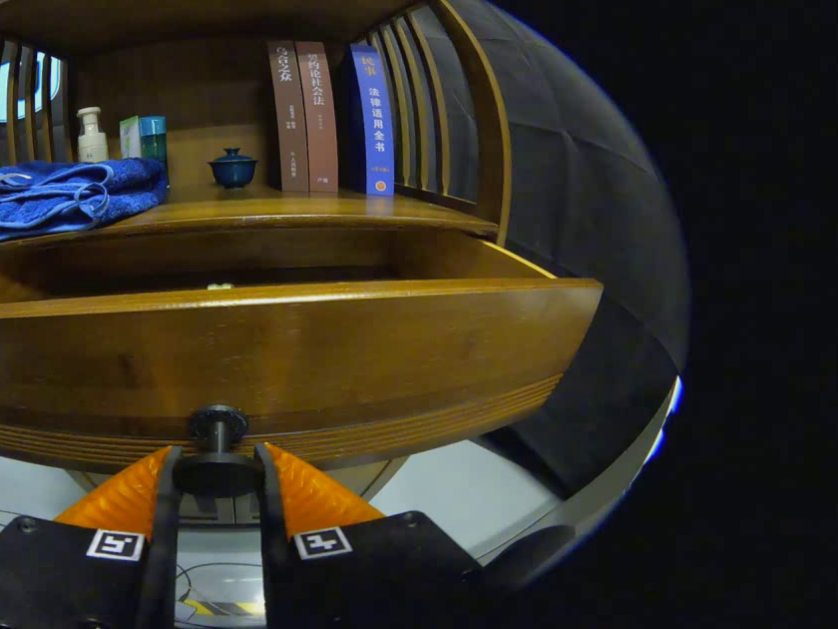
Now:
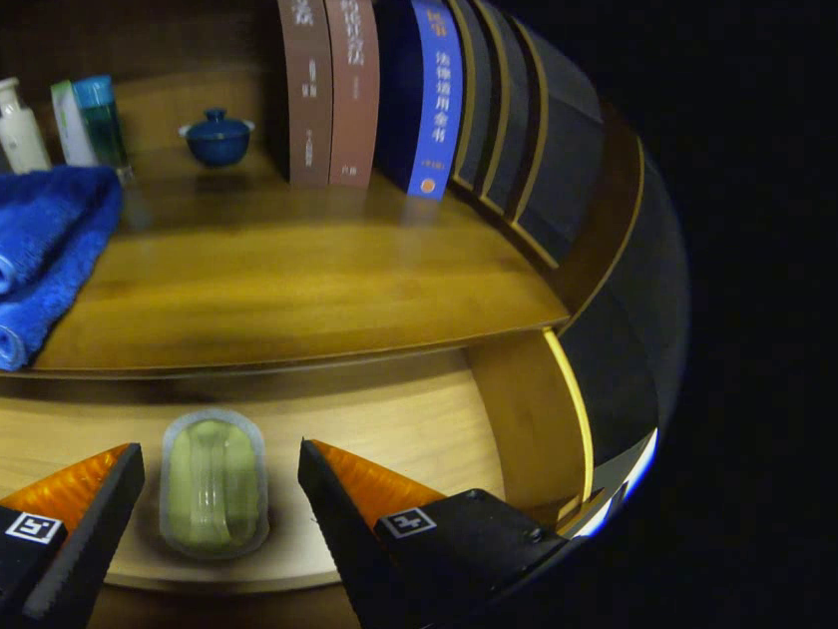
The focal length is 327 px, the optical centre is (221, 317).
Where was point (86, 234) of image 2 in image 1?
[147, 192]
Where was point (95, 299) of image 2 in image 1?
[150, 215]
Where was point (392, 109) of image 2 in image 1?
[350, 140]
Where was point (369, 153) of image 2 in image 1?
[335, 168]
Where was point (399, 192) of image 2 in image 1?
[361, 194]
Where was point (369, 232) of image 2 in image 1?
[334, 200]
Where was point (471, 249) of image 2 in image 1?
[410, 206]
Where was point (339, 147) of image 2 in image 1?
[314, 163]
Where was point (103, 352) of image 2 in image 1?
[158, 223]
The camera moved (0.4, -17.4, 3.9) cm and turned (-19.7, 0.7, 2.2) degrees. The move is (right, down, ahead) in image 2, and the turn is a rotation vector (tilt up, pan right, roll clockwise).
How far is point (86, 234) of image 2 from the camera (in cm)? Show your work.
Same point in image 1: (147, 192)
Lens distortion: too large to triangulate
Depth ≈ 19.9 cm
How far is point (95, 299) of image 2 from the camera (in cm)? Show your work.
Same point in image 1: (150, 215)
Lens distortion: too large to triangulate
Depth ≈ 18.3 cm
